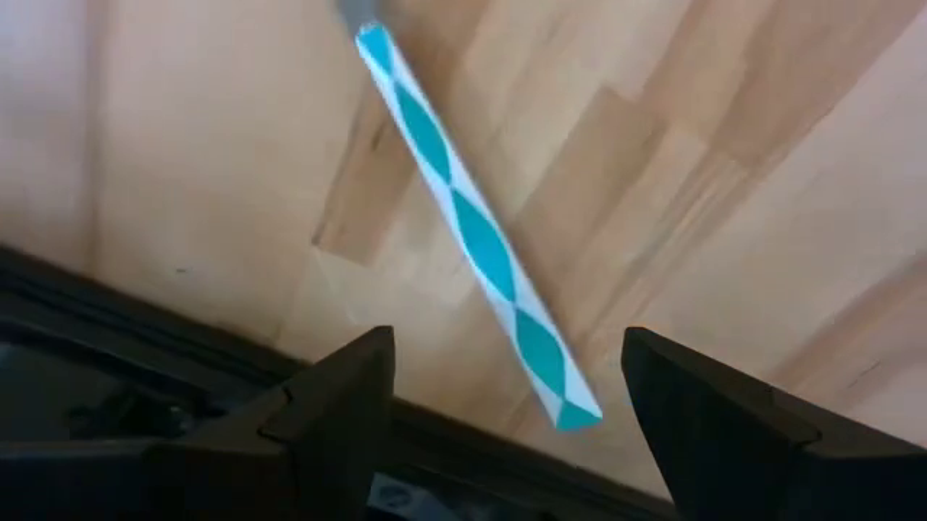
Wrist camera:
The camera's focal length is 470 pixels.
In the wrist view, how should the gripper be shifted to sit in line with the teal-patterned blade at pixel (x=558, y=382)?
right by 1 inch and down by 1 inch

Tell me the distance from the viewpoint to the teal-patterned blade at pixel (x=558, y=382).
5 inches

